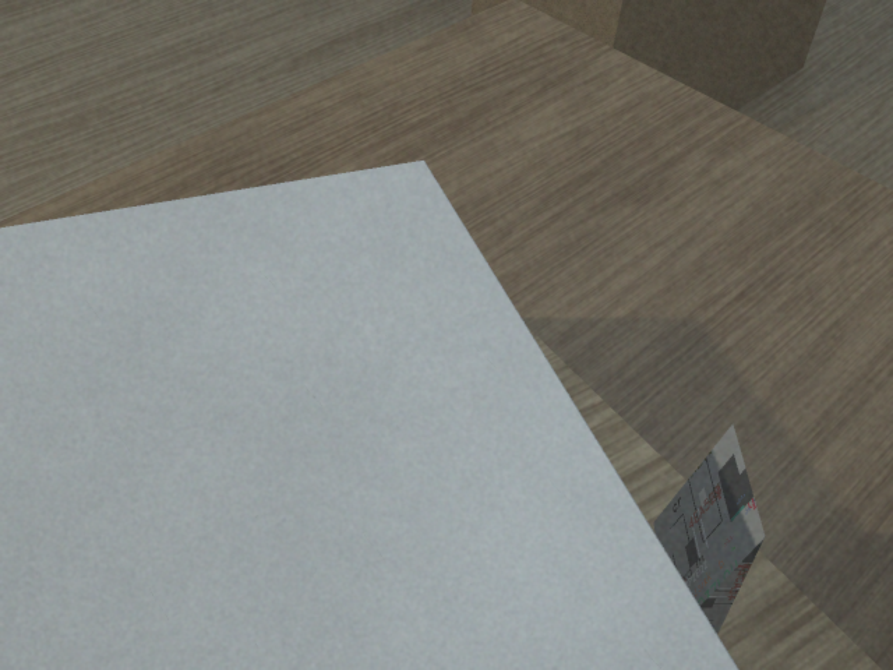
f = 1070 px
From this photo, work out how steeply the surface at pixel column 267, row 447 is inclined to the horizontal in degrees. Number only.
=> 0
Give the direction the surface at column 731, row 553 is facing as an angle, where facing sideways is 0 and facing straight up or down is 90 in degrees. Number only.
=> 15
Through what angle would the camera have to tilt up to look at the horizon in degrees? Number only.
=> 44
